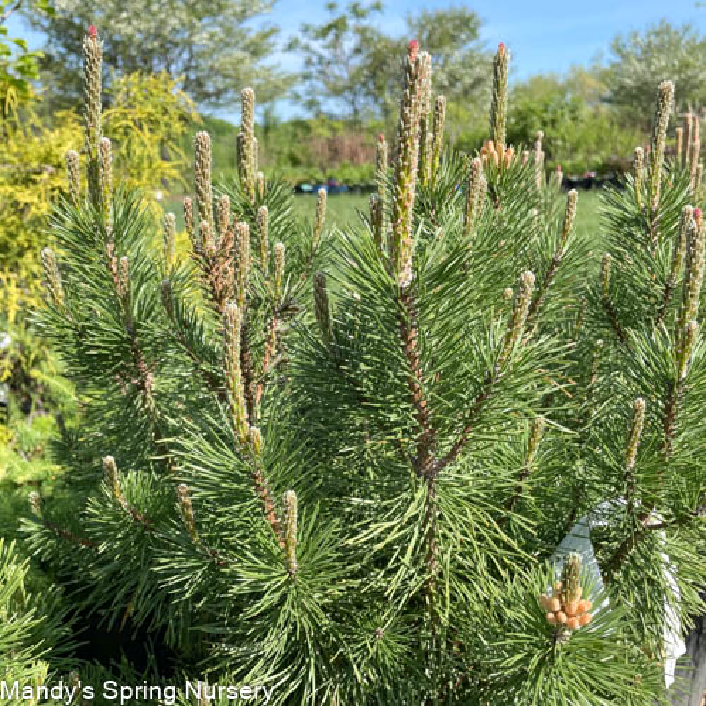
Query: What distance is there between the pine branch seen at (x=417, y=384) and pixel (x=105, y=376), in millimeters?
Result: It's about 220 millimeters.
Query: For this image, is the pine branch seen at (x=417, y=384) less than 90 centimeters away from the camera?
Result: yes
